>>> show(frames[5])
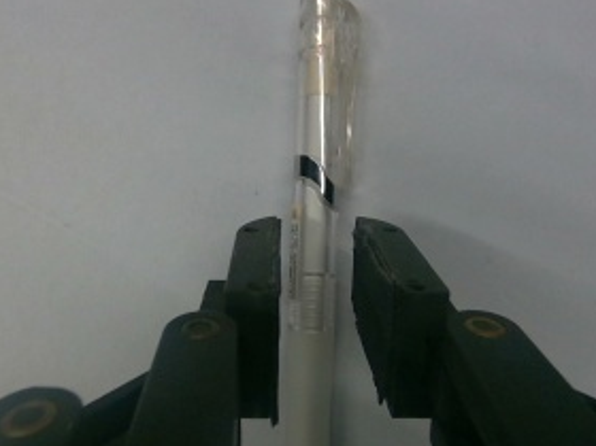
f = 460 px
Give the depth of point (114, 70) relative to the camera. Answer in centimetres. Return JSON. {"answer_cm": 12.9}
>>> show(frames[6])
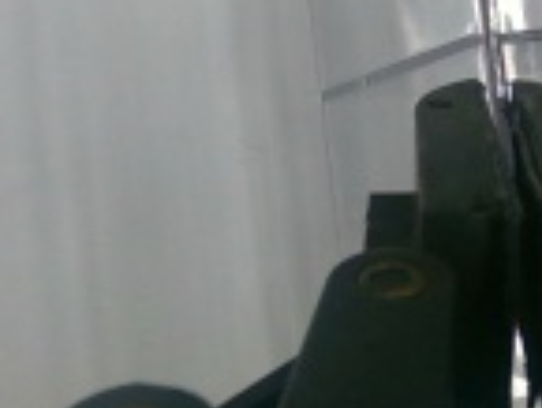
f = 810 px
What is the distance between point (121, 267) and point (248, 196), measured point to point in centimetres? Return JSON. {"answer_cm": 3.5}
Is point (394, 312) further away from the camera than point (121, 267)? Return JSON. {"answer": false}
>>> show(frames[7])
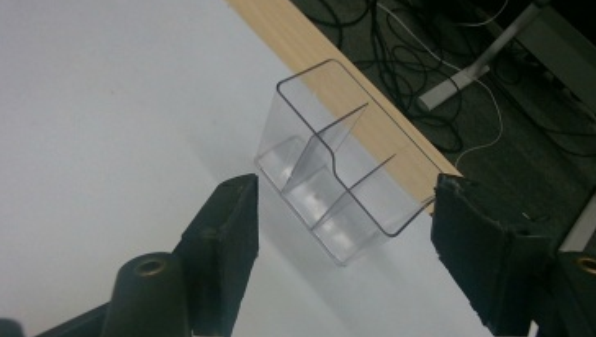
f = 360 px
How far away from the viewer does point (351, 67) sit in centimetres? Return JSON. {"answer_cm": 44.8}
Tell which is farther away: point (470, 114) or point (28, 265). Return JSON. {"answer": "point (470, 114)"}
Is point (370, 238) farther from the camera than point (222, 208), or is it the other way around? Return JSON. {"answer": "point (370, 238)"}
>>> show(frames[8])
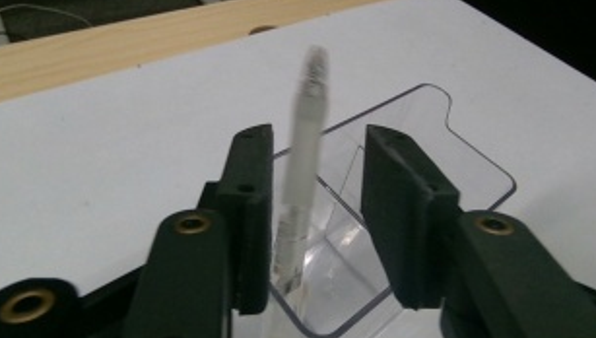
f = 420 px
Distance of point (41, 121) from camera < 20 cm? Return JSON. {"answer": false}
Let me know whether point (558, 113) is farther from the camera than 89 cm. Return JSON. {"answer": false}
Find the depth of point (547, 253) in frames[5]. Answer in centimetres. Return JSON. {"answer_cm": 12.4}
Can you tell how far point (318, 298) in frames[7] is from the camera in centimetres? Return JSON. {"answer_cm": 28.0}
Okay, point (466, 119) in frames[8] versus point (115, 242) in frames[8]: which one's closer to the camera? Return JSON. {"answer": "point (115, 242) in frames[8]"}
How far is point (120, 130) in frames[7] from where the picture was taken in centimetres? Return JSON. {"answer_cm": 30.5}
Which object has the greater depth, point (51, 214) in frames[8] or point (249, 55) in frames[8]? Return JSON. {"answer": "point (249, 55) in frames[8]"}
